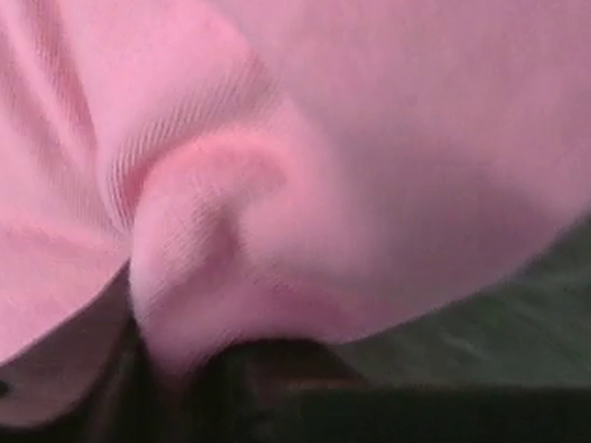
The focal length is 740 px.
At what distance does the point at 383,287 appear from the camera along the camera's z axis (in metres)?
0.110

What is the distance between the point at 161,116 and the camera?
0.362 ft

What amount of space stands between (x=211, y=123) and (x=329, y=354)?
1.54 inches

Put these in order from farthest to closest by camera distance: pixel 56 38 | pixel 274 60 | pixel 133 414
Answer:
pixel 56 38 > pixel 274 60 > pixel 133 414

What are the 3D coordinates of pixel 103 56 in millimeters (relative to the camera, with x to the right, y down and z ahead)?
(-33, -29, 123)

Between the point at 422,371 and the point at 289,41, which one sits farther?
the point at 422,371

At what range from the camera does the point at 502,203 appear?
10.1cm

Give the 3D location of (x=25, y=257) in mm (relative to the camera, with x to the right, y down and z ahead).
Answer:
(-62, 8, 165)

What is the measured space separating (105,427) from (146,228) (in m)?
0.047

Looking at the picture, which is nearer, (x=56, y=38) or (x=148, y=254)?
(x=148, y=254)

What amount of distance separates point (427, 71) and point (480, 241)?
0.084 ft

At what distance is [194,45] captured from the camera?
0.351ft

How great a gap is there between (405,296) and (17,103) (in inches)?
3.38

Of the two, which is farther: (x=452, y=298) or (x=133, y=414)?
(x=452, y=298)

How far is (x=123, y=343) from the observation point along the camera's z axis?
3.54 inches

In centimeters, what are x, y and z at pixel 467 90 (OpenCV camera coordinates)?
(2.2, -1.7, 9.5)

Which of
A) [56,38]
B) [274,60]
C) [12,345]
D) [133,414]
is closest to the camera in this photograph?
[133,414]

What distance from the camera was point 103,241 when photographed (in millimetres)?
149

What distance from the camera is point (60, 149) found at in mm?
142

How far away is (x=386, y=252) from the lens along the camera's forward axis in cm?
10.6

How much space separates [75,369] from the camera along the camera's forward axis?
0.265ft

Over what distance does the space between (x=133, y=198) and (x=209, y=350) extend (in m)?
0.031
